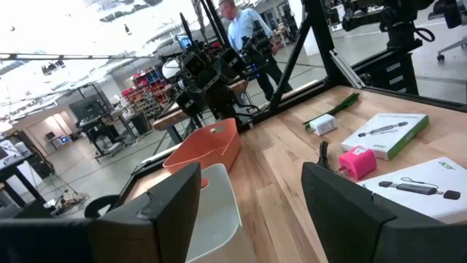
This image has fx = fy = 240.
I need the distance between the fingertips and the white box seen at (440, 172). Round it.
about 29 cm

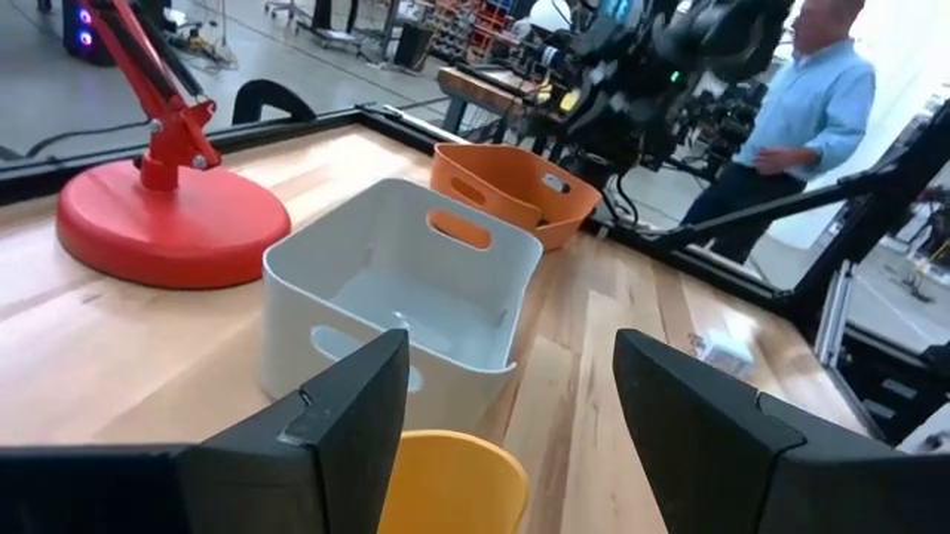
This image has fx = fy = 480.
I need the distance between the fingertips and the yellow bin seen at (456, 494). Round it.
about 11 cm

